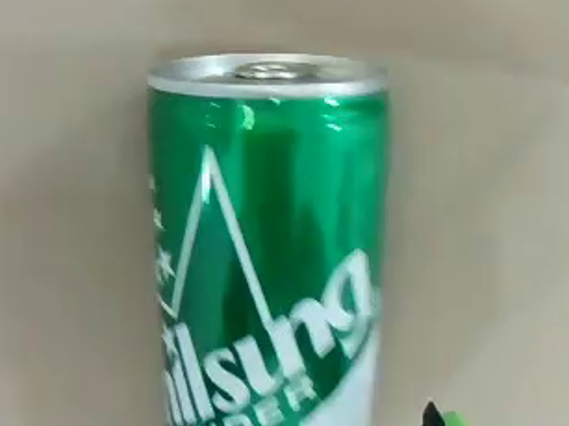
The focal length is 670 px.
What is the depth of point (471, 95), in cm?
16.8
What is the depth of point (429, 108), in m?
0.169
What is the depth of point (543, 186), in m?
0.181
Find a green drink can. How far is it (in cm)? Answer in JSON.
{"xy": [269, 143], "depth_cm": 11.7}
